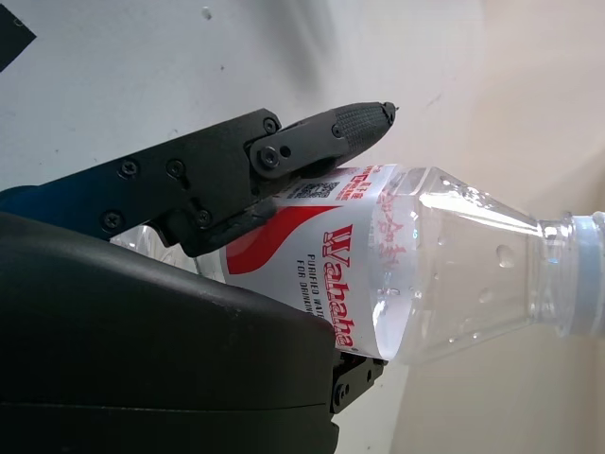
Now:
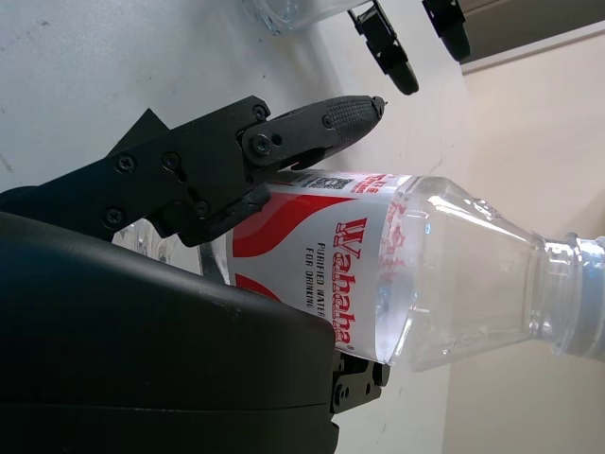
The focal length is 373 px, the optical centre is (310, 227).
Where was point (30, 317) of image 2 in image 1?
on the gripper
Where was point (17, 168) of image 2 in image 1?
out of view
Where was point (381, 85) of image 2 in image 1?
out of view
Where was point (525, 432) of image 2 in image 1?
[490, 376]
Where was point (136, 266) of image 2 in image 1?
on the gripper
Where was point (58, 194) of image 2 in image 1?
on the gripper
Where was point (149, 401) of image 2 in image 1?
on the gripper
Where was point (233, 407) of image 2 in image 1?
on the gripper
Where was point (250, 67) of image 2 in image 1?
out of view
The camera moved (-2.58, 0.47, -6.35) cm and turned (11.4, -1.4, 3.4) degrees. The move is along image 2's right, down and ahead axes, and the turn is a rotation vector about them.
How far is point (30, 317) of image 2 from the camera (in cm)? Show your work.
Match in image 1: it moves with the camera, so can't triangulate
Depth: about 4.8 cm
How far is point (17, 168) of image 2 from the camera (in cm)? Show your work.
Match in image 1: out of view, so can't triangulate
Depth: about 14.1 cm
